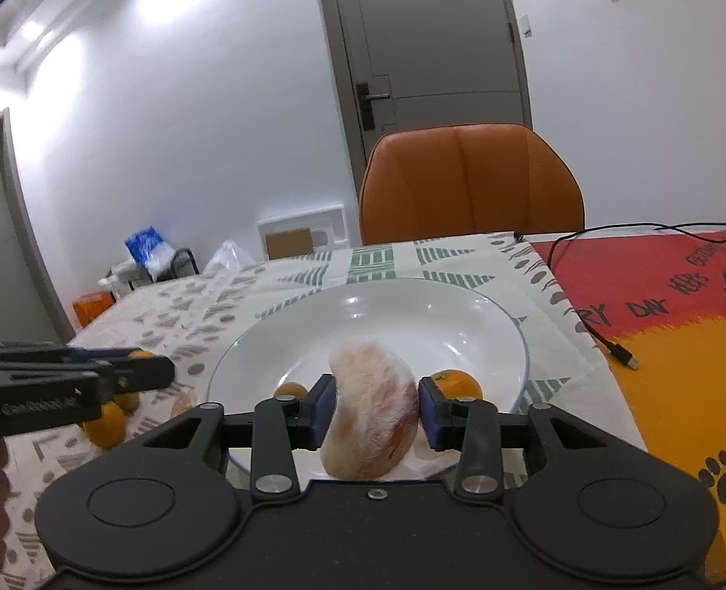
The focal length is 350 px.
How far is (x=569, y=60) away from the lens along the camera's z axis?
0.860m

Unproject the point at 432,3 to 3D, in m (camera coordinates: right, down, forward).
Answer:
(0.298, -1.341, 1.166)

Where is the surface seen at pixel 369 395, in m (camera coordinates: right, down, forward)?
(0.002, 0.037, 0.124)

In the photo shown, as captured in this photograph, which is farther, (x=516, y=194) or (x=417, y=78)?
(x=417, y=78)

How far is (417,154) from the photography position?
67.3 centimetres

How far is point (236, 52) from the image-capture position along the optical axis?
1.335 meters

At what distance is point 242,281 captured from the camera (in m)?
0.471

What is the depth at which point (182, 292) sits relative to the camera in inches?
19.40

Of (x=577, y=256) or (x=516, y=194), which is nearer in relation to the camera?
(x=577, y=256)

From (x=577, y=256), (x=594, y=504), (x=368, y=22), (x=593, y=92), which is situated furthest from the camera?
(x=368, y=22)

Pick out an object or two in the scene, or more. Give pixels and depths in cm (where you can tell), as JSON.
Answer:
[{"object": "plate", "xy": [368, 313], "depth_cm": 29.1}, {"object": "black cable", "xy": [620, 352]}, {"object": "peeled pomelo segment", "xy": [373, 407], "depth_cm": 12.0}]

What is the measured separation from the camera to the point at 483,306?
0.240 metres

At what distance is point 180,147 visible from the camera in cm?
157.2

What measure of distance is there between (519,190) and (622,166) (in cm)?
46.9

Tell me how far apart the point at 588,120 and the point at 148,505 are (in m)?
1.317

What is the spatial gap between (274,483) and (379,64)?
65.90 inches

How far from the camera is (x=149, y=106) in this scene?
1.460 m

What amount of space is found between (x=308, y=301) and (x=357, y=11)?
1.596 meters
